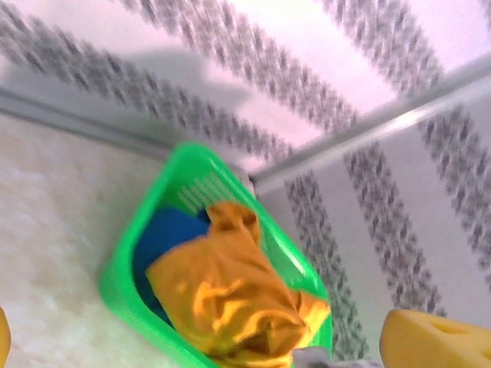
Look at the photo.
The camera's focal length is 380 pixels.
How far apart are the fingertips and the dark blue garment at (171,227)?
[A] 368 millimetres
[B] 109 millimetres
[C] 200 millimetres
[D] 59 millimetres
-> [A] 368 millimetres
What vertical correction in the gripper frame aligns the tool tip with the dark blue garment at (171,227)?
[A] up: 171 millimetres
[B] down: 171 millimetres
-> [B] down: 171 millimetres
